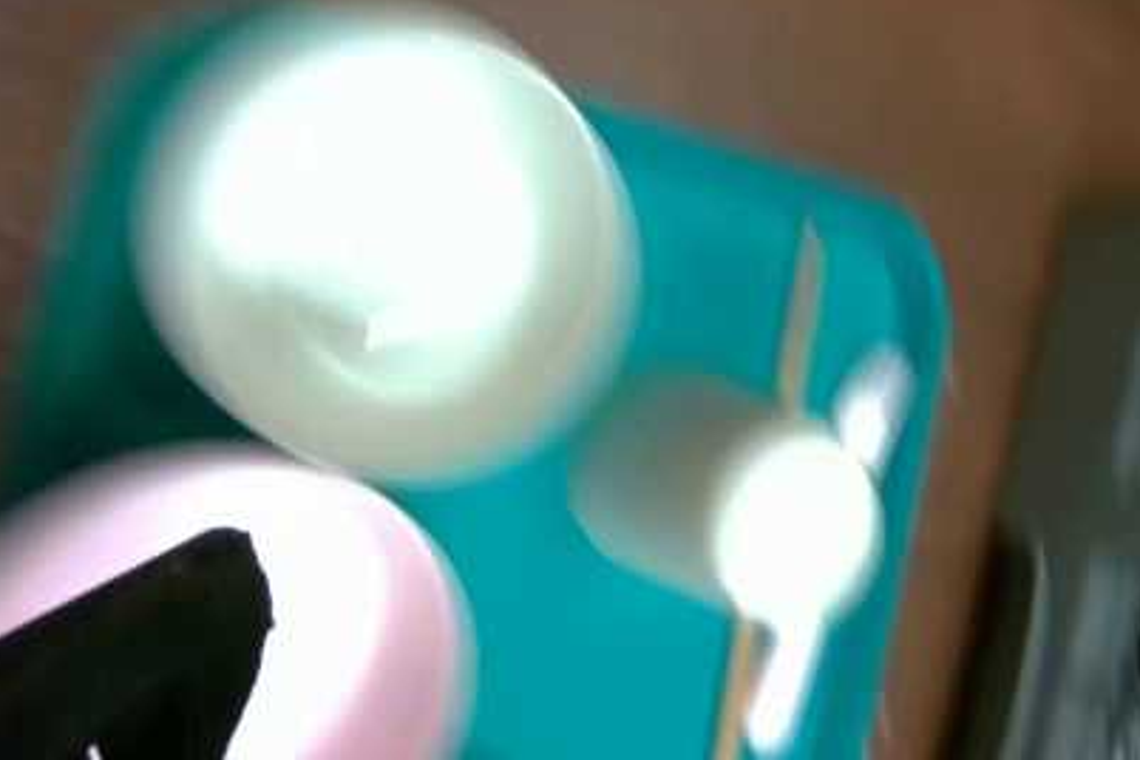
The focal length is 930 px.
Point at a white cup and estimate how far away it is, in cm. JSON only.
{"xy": [392, 248], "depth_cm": 27.2}
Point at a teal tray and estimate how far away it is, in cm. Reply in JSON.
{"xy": [599, 647], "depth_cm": 32.0}
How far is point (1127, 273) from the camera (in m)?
0.389
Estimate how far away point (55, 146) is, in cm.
24.1
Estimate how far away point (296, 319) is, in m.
0.262
